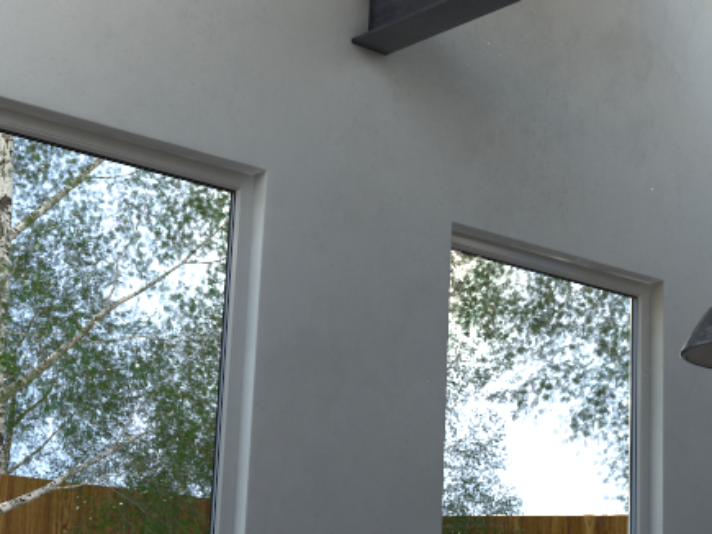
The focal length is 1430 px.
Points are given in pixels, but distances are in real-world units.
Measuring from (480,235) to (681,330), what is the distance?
0.93 meters

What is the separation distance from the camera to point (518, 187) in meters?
4.58

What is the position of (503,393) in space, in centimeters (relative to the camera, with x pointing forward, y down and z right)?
(451, 40, 45)

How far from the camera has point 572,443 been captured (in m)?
4.67

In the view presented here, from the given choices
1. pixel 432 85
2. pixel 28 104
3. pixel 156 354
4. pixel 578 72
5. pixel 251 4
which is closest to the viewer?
pixel 28 104

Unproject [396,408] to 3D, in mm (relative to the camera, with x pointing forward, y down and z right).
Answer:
(4123, 408, 108)

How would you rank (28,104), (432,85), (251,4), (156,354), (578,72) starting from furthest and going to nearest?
1. (578,72)
2. (432,85)
3. (251,4)
4. (156,354)
5. (28,104)

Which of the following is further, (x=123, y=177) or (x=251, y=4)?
(x=251, y=4)

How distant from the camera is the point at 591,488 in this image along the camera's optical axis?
4.70m

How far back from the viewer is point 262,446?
3.80 m

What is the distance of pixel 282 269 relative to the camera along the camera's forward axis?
3.93 meters

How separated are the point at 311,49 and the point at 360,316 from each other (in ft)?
2.54

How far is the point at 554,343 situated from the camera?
4.69 metres

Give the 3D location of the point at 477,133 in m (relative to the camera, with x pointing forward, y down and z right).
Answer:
(4.50, -0.41, 0.37)

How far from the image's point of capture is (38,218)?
3.58 metres

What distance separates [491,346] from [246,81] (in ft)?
3.88

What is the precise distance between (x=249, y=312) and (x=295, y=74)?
701 mm

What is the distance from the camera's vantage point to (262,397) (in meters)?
3.83

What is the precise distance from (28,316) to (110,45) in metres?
0.74

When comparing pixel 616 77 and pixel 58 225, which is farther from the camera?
pixel 616 77

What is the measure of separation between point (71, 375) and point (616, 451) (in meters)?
2.03

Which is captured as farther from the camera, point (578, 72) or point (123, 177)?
point (578, 72)

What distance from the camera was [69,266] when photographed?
11.9 ft
